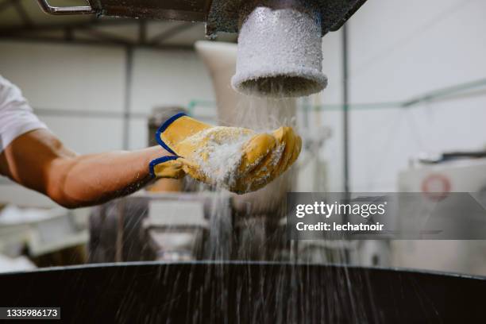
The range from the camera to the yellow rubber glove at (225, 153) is 77.8 cm.
